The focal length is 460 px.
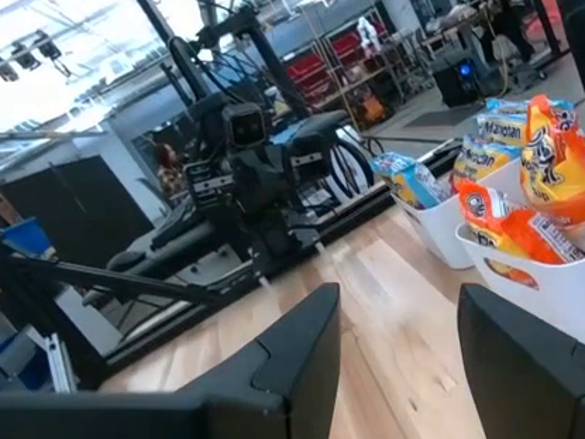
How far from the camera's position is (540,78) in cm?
337.9

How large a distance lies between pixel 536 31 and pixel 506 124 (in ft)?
12.51

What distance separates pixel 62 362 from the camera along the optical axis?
70.9 centimetres

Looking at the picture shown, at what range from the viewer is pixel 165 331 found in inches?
28.75

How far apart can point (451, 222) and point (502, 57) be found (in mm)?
3693

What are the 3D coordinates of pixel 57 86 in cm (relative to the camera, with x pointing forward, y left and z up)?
(431.2, 203.3, 116.1)

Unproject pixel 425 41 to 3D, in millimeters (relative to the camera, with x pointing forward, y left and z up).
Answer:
(4135, -1246, 1664)

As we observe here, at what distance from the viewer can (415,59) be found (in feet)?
14.83

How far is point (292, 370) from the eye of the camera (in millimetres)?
65

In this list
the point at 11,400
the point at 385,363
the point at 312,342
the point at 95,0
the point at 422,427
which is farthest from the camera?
the point at 95,0

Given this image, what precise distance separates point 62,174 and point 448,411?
414.2 cm

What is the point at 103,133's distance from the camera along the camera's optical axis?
4.43 m

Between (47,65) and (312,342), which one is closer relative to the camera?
(312,342)

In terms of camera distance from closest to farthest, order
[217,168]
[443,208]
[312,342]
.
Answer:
[312,342] → [443,208] → [217,168]

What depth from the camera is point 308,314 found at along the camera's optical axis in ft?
0.28

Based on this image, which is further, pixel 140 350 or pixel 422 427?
pixel 140 350

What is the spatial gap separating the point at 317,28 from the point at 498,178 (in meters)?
4.41

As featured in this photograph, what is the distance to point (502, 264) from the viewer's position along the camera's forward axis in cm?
30.0

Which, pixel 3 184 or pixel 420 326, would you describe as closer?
pixel 420 326

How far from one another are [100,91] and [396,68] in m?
2.80

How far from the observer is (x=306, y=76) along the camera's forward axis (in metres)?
4.52

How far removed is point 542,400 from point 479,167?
44.2cm

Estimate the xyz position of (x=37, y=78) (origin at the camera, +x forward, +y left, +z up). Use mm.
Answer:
(4279, 2177, 1219)
